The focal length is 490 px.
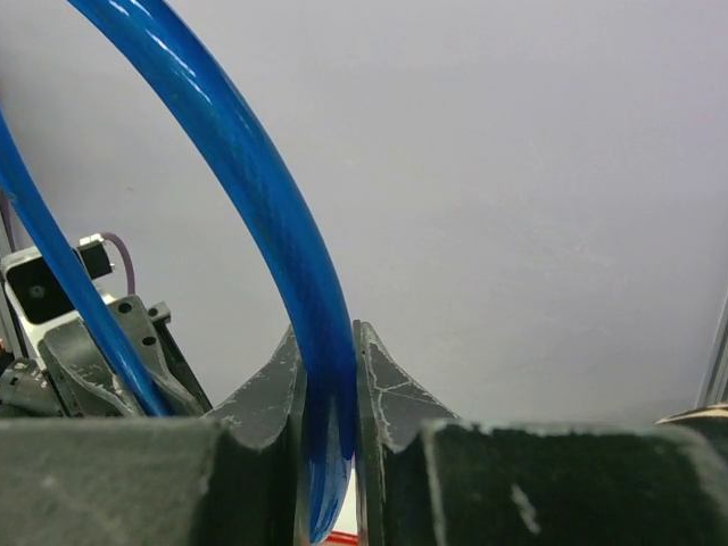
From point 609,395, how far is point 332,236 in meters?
0.51

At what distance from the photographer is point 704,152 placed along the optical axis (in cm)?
66.3

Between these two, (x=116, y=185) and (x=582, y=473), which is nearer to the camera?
(x=582, y=473)

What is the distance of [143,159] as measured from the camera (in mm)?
594

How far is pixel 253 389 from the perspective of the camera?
91 millimetres

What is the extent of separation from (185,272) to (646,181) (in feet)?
2.06

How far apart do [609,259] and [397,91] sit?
1.251ft

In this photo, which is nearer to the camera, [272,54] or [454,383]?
[272,54]

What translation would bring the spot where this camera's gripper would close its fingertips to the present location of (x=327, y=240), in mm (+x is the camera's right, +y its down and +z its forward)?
(-41, -60, 506)

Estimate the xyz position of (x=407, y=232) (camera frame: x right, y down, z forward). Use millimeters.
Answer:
(58, -54, 662)

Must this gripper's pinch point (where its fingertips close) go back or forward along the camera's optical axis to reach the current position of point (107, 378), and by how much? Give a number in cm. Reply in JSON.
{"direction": "forward", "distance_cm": 9.7}

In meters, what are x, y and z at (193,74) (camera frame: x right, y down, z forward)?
(-0.030, -0.036, 0.086)

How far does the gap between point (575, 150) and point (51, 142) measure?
65.5 centimetres

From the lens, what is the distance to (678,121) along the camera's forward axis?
644 millimetres

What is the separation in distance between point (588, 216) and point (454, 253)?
18.8 centimetres

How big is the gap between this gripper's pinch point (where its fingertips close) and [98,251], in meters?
0.22

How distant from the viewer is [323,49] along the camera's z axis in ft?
1.88

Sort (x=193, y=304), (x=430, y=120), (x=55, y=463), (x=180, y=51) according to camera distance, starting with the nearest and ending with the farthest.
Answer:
(x=55, y=463) < (x=180, y=51) < (x=430, y=120) < (x=193, y=304)

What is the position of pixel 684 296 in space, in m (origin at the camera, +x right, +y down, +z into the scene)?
(0.470, 0.034, 0.741)

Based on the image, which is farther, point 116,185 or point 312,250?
point 116,185

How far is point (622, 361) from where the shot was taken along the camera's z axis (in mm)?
774

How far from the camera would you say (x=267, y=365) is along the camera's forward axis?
105 mm

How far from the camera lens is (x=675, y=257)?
0.72 metres

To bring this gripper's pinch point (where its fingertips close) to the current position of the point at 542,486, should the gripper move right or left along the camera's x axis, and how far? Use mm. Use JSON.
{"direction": "right", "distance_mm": 21}

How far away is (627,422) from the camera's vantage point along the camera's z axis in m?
0.82

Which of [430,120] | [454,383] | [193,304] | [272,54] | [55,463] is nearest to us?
[55,463]

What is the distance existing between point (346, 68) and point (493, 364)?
46.9 centimetres
